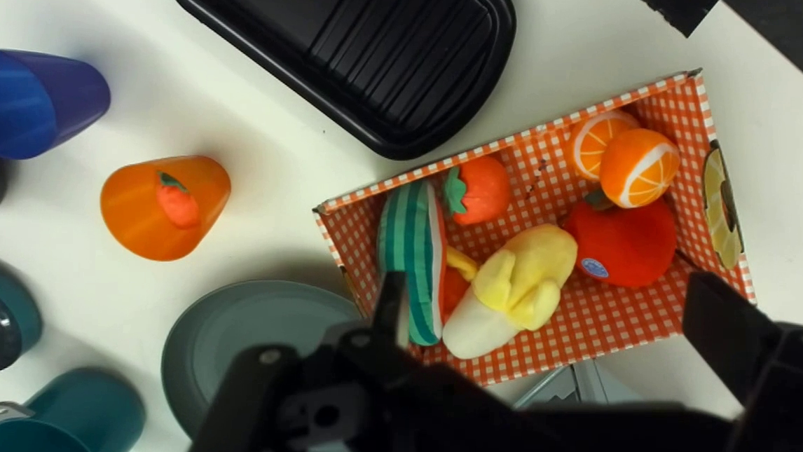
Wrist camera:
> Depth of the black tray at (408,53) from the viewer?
40.6 cm
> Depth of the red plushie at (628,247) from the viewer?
36.7 cm
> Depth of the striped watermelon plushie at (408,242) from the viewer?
37.9 cm
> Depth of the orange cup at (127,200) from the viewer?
41.1 cm
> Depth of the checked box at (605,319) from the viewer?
40.2 cm
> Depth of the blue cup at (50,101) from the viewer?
36.4 cm
